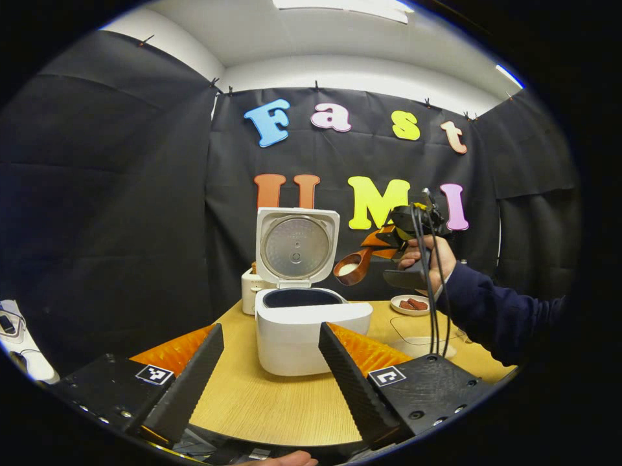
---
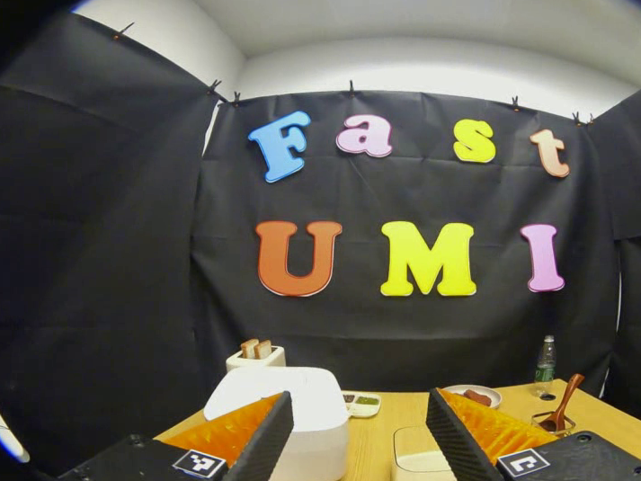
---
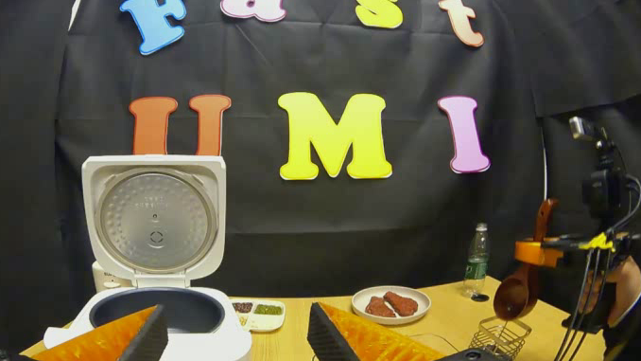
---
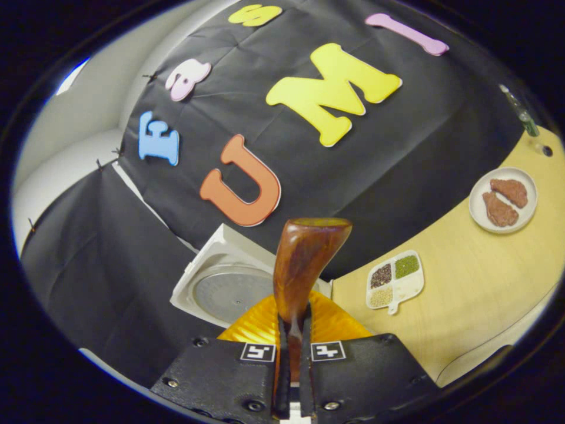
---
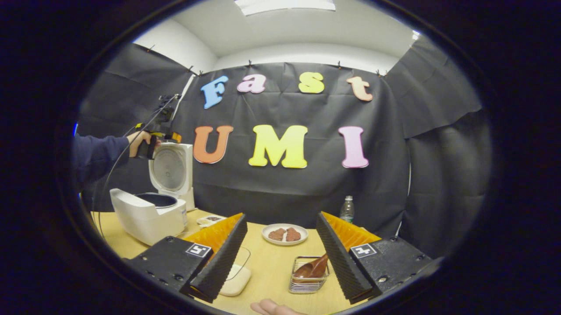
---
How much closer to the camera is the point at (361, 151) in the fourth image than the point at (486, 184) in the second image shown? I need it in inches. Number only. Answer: 20.4
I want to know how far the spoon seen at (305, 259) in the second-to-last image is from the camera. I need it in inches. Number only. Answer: 3.2
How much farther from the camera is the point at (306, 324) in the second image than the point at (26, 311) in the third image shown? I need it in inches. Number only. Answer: 20.3
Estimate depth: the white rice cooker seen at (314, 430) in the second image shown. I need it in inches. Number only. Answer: 11.7
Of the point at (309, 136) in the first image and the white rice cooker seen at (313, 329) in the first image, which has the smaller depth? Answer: white rice cooker seen at (313, 329) in the first image
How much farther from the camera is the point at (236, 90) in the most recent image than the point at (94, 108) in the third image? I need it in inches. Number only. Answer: 8.8
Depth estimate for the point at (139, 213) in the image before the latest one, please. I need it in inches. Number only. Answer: 28.6
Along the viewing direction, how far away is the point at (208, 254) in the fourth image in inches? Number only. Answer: 7.5
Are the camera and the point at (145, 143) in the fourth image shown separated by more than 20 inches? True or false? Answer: True
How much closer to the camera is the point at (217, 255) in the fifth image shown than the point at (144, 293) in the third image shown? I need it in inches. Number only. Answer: 13.3
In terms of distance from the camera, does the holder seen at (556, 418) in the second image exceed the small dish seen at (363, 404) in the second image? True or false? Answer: False
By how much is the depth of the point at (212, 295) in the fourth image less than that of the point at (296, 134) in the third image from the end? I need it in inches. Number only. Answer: 27.2
